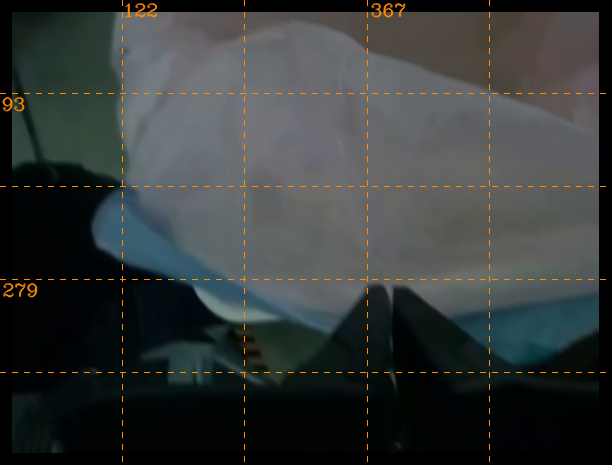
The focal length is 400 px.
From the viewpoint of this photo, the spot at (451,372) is 2.3 inches away.
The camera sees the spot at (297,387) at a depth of 1.4 inches.
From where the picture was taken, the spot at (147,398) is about 1.4 inches away.
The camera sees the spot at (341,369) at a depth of 2.4 inches.
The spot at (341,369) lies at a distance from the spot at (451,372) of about 0.7 inches.
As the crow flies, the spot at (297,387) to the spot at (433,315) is 2.1 inches.
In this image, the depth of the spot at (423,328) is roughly 2.9 inches.
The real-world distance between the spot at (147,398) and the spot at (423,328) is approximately 2.1 inches.
